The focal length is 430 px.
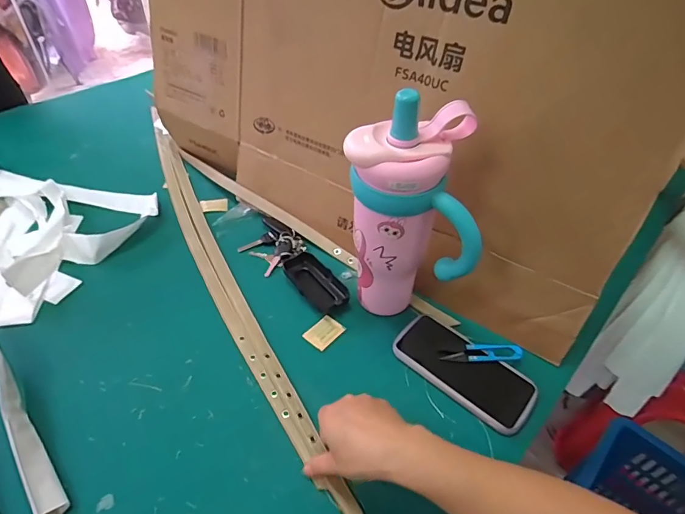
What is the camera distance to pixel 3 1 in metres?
2.05

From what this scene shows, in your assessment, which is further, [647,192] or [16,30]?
[16,30]

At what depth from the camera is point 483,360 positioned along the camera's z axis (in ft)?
1.78

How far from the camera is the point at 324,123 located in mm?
633

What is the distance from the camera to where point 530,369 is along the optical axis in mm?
542

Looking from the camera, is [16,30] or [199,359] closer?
[199,359]

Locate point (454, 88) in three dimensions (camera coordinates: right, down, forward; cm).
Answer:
(13.1, -19.8, 50.2)

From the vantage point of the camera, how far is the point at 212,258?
2.192 feet

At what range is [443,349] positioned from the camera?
0.55m

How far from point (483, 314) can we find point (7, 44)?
268.7 centimetres

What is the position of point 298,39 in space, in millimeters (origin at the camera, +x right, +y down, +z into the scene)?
(-62, -306, 603)

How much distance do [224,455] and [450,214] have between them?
1.145ft

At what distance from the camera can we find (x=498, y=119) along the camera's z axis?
1.624 ft

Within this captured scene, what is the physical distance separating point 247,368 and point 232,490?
0.14 m

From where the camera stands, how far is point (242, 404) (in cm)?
49.8

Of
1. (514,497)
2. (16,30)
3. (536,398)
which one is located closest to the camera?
(514,497)

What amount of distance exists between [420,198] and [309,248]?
0.30 m

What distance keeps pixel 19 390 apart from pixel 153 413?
157 millimetres

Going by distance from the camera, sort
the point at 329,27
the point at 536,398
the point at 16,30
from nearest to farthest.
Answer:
the point at 536,398, the point at 329,27, the point at 16,30

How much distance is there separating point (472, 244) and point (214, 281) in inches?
14.87

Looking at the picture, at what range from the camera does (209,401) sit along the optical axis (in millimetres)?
502

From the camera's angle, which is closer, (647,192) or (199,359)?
(647,192)

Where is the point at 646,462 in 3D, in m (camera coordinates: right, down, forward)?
(0.615, 0.415, 0.864)
